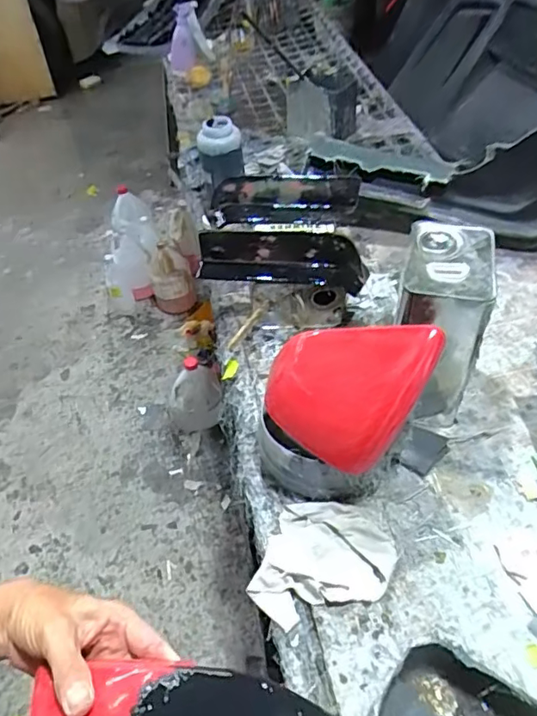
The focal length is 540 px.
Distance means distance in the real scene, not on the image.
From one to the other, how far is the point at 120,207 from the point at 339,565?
173.0 centimetres

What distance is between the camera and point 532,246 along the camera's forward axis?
1.038 meters

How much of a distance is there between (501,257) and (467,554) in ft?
1.957

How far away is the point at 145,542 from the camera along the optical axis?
145.0 centimetres

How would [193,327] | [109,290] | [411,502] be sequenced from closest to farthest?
1. [411,502]
2. [193,327]
3. [109,290]

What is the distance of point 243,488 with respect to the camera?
744 millimetres

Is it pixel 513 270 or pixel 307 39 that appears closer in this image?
pixel 513 270

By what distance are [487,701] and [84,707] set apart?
38.7 cm

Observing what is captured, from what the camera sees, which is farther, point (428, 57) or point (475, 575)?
point (428, 57)

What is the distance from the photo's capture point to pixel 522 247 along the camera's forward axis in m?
1.038

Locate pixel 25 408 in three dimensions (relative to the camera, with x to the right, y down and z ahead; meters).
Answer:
(-0.793, 0.166, 1.754)

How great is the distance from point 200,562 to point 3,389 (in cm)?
97.3

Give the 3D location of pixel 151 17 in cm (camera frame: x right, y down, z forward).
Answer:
(-40.2, -117.5, 187.1)

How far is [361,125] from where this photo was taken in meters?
1.398

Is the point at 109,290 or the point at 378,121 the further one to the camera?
the point at 109,290

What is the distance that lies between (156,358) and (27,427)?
464 mm

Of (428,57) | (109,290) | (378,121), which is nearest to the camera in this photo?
(378,121)

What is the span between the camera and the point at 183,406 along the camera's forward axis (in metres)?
1.646

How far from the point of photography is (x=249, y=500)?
73.0 cm

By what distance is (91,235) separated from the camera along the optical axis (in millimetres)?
2340

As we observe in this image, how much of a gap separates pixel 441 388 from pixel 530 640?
0.324 meters

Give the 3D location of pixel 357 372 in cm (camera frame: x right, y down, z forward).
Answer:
(9.7, 1.6, 59.8)

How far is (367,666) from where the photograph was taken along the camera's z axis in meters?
0.575
